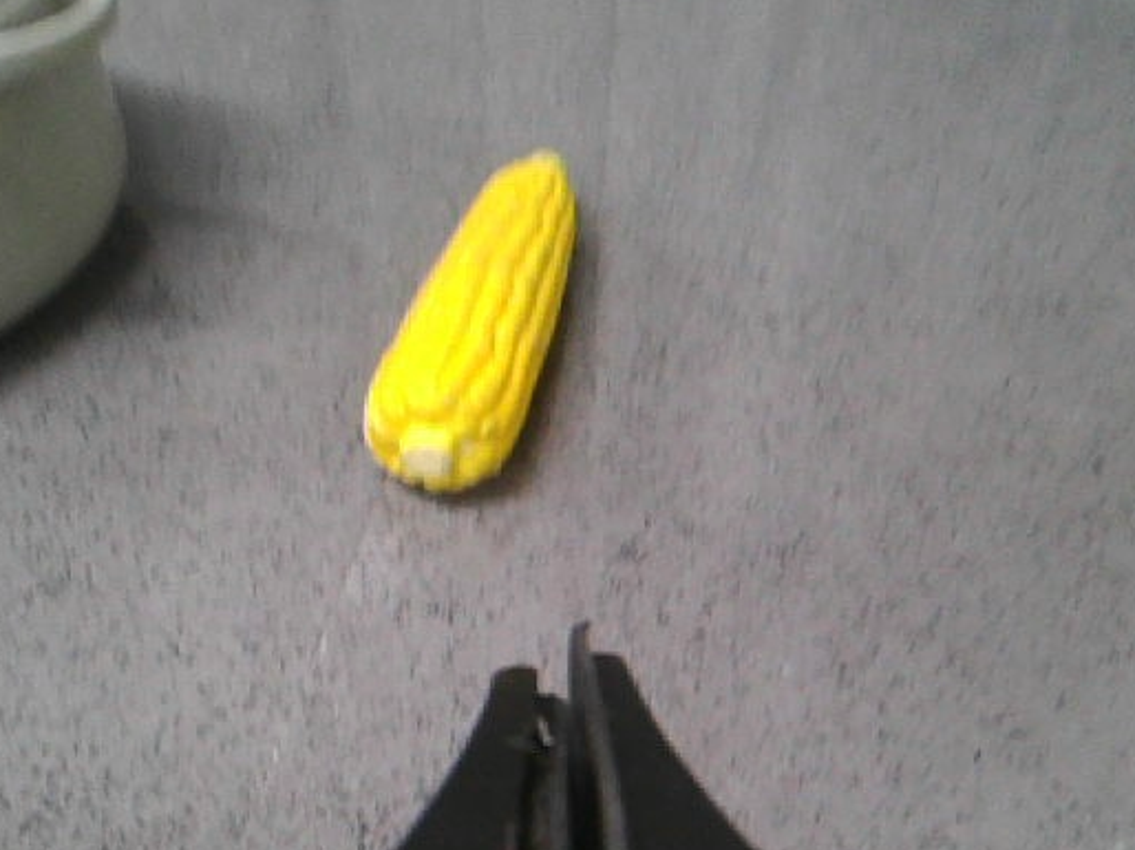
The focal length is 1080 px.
Width-wise, the yellow corn comes in at 1.8 inches.
